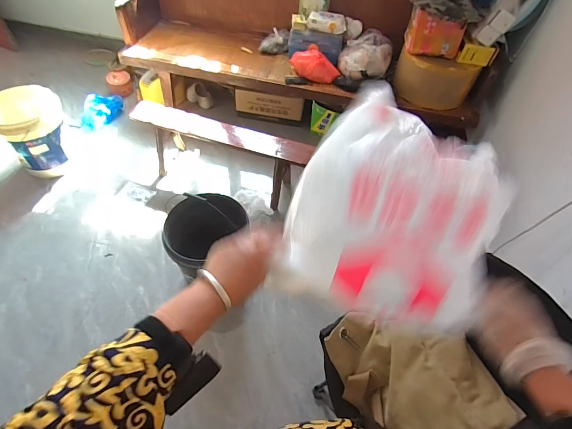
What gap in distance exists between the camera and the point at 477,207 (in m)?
0.34

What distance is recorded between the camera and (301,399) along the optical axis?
1.24 m

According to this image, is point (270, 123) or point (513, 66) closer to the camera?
point (513, 66)

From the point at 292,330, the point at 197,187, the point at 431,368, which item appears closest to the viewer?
the point at 431,368

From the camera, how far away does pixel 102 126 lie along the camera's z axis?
2029 mm

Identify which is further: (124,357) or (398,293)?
(398,293)

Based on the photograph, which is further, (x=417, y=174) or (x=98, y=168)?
(x=98, y=168)

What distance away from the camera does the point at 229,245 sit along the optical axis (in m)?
0.42

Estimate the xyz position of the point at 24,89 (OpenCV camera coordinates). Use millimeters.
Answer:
(-1231, -587, 1572)

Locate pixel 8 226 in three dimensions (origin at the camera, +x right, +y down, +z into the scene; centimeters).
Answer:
(-130.8, 5.4, 157.4)

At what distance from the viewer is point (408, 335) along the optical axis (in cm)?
84.9

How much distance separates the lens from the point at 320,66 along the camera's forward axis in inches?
70.98

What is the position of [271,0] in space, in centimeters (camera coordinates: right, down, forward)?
(-8.5, -124.1, 193.4)

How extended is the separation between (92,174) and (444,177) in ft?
6.01

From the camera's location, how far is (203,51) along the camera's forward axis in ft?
6.54

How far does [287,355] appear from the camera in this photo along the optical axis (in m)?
1.30

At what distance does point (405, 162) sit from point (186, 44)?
6.801 ft

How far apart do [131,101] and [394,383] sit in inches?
90.40

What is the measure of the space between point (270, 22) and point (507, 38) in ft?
4.22

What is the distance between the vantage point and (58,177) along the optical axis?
1722 millimetres

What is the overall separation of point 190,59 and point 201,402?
5.657 feet

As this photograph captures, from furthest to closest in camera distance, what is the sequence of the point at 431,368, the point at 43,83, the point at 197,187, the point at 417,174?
the point at 43,83 → the point at 197,187 → the point at 431,368 → the point at 417,174

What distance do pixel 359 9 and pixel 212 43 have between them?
2.949 feet
